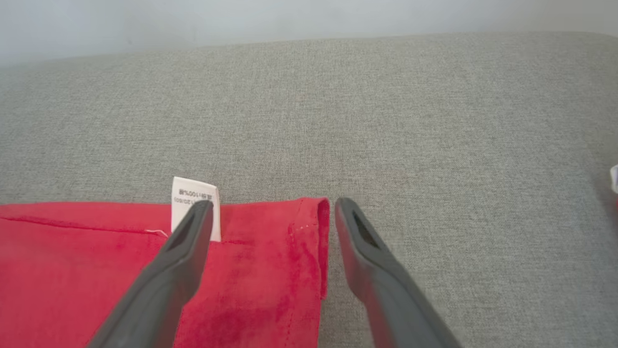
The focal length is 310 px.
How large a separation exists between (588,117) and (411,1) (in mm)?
259

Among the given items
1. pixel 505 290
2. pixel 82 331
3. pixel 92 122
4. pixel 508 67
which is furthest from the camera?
pixel 508 67

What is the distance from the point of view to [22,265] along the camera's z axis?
0.476 feet

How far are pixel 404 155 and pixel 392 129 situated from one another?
0.076 ft

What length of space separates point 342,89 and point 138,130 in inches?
6.10

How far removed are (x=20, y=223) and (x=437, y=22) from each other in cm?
48.4

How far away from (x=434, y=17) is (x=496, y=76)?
211 mm

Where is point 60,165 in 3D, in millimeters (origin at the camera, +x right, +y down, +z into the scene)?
(-172, -7, 198)

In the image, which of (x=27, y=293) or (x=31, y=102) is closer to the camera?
(x=27, y=293)

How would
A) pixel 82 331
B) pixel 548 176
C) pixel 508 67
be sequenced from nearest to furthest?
pixel 82 331
pixel 548 176
pixel 508 67

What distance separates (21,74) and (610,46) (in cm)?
54.8

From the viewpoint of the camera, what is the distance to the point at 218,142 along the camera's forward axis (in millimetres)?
209

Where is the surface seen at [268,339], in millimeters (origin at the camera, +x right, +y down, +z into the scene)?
(-18, 73, 129)

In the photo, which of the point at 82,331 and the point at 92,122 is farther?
the point at 92,122

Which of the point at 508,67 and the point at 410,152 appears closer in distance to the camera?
the point at 410,152

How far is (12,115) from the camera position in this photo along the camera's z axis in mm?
235

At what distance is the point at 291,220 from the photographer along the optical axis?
0.553ft

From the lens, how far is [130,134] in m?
0.216

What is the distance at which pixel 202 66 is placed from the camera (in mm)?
274

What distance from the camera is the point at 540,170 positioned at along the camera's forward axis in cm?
19.4

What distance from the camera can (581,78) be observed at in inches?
9.95

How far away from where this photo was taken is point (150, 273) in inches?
2.81

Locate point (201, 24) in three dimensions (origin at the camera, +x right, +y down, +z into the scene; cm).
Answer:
(-14.7, -20.3, 42.3)
